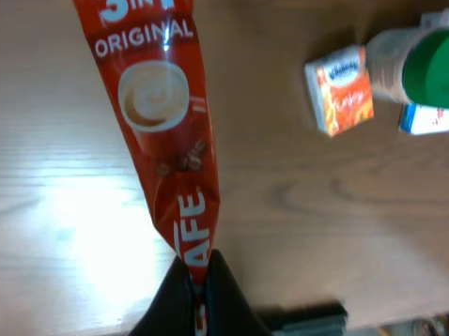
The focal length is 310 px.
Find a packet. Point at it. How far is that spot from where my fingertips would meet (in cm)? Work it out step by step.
Where the fingertips would meet: pixel (192, 277), depth ≈ 9.5 cm
Packet: pixel (337, 76), depth ≈ 27.5 cm
Ahead = object depth - fingertip depth = 27.5 - 9.5 = 18.0 cm
Right of the fingertips ≈ 13.1 cm
Down from the fingertips ≈ -11.6 cm
Total distance = √(ahead² + right² + down²) = √(18.0² + 13.1² + (-11.6)²) = 25.1 cm
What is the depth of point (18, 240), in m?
0.303
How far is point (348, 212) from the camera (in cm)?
38.0
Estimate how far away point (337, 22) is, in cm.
29.2
